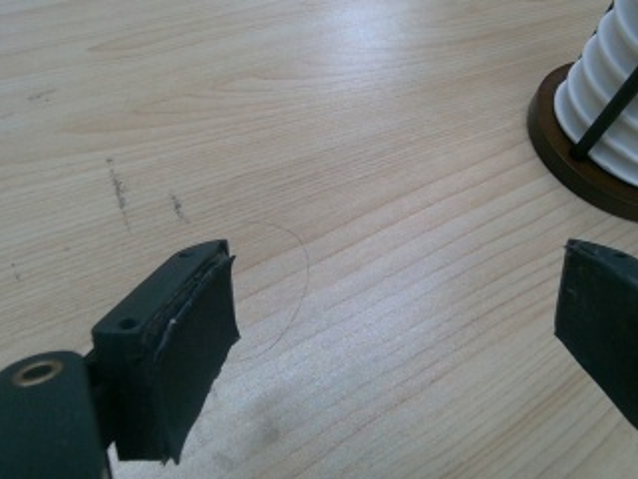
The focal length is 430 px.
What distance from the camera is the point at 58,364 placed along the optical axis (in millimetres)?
65

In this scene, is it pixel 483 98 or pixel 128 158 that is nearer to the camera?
pixel 128 158

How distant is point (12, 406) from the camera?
0.058 meters

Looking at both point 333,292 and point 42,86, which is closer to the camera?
point 333,292

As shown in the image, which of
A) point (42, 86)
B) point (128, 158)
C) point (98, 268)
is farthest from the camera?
point (42, 86)

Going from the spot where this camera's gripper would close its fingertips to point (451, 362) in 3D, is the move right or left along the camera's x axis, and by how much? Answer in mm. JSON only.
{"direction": "right", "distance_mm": 32}

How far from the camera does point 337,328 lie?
0.166 metres

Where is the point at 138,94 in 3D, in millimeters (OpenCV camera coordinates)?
(-91, -73, 225)

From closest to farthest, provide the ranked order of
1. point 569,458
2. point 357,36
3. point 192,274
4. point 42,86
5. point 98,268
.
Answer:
1. point 192,274
2. point 569,458
3. point 98,268
4. point 42,86
5. point 357,36

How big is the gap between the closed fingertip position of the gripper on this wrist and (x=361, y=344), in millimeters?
60

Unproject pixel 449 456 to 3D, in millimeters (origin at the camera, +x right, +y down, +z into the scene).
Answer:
(45, 74, 144)

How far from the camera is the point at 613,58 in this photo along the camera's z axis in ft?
0.564

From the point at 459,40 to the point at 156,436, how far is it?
26.7 cm

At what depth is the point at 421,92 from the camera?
0.234m

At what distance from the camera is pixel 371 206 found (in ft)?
0.637

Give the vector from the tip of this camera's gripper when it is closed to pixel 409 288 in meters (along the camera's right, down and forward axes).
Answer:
(0.019, 0.012, 0.062)

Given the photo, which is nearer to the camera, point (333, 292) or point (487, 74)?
point (333, 292)

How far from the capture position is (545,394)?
6.07 inches

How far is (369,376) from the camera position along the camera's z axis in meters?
0.157

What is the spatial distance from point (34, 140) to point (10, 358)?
103 mm

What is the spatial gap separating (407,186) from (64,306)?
0.149 meters

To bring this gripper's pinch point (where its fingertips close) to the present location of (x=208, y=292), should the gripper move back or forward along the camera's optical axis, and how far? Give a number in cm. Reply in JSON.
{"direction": "back", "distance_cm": 2.8}

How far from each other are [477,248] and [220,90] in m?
0.151

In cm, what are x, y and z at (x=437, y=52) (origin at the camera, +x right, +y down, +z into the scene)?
(7.1, -11.0, 25.1)

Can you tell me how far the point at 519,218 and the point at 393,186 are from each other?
6.0 cm

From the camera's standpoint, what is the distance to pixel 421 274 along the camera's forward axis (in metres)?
0.178

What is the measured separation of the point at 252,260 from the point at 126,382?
0.114 meters
